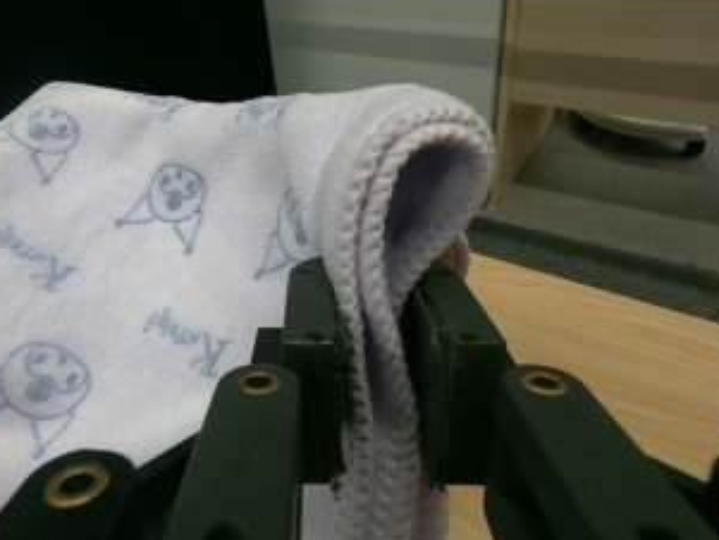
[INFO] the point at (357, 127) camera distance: 9 centimetres
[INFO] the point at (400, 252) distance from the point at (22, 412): 8 centimetres
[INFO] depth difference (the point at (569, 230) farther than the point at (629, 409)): 107 centimetres
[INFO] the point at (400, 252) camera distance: 10 centimetres
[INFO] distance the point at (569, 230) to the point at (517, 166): 30 centimetres
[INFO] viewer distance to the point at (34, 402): 10 centimetres
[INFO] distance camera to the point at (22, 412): 10 centimetres
